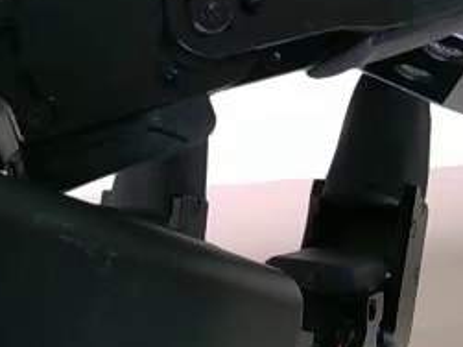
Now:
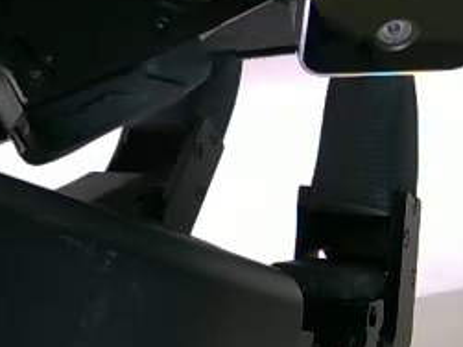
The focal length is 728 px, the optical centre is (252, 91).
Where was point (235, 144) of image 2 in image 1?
hidden
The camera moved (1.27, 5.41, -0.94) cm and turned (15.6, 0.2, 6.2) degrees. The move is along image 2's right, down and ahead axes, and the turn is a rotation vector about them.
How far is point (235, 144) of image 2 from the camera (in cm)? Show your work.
Match in image 1: hidden, so can't triangulate
Depth ≈ 33.7 cm
